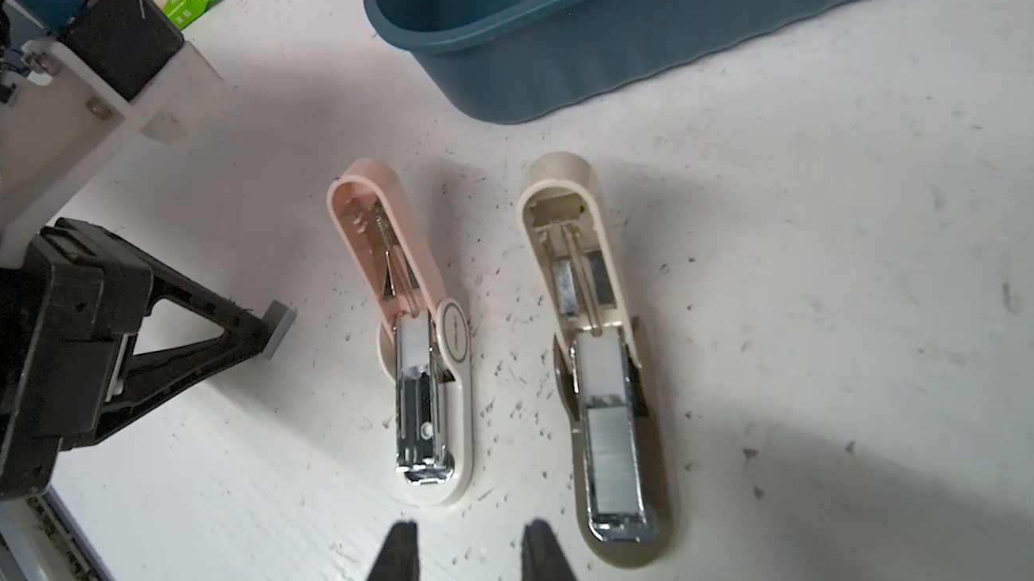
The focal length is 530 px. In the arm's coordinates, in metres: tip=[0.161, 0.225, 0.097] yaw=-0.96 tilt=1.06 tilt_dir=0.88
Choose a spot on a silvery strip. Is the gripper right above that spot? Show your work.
Silvery strip: at (615, 465)
Going straight down, the gripper lands at: (586, 555)
Gap right in the picture ≈ 0.016 m
Gap up in the picture ≈ 0.021 m
Picture right, in the arm's axes = (cos(yaw), sin(yaw)) = (cos(-0.96), sin(-0.96)) = (0.574, -0.819)
Picture up, in the arm's axes = (-sin(yaw), cos(yaw)) = (0.819, 0.574)
Move = gap right × picture right + gap up × picture up = 0.016 × (0.574, -0.819) + 0.021 × (0.819, 0.574) = (0.026, -0.001) m
New position = tip + move = (0.161, 0.225) + (0.026, -0.001) = (0.187, 0.224) m
Distance to move = √(0.026² + (-0.001)²) = 0.026 m
Lined up (within 0.02 m)? 0.026 ≥ 0.02, so no
